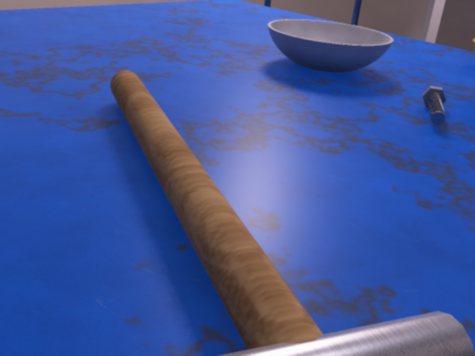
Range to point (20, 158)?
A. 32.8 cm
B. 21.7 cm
A
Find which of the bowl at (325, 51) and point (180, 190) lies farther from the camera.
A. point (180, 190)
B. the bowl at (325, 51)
B
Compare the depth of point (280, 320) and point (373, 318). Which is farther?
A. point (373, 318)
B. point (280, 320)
A
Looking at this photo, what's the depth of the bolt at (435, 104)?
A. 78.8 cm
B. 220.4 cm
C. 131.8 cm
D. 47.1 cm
D
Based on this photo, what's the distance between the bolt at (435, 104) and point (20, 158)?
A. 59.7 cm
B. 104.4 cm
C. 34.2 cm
C
